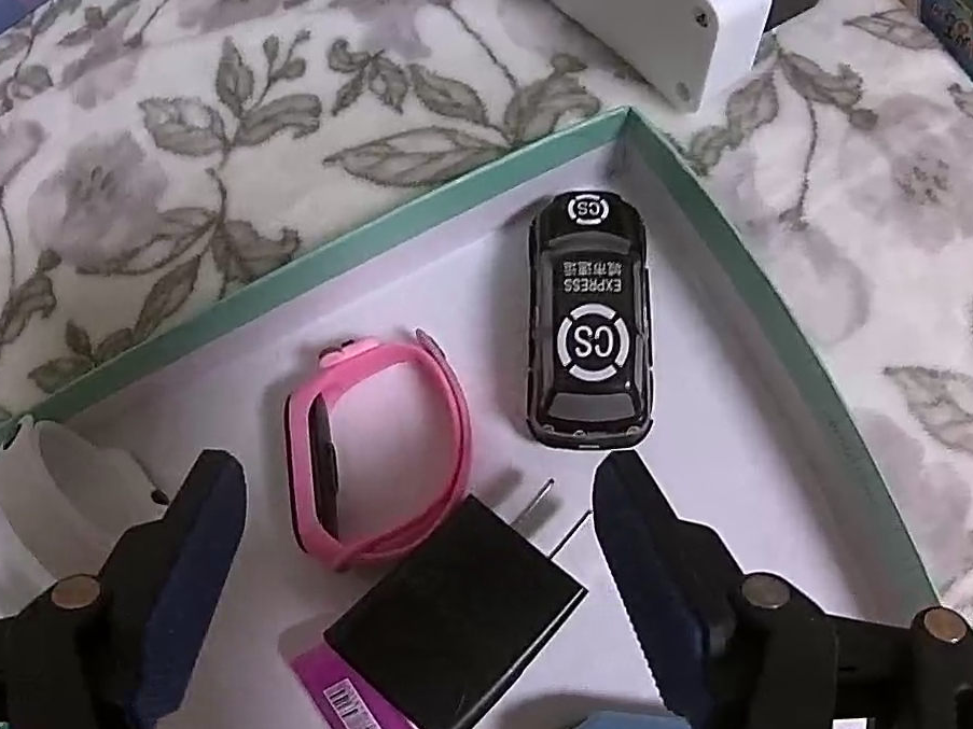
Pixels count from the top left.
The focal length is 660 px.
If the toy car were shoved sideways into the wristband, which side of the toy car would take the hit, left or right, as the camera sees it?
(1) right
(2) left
2
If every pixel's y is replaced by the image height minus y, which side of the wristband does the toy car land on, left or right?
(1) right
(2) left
1
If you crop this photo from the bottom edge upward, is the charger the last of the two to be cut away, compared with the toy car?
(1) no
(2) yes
1
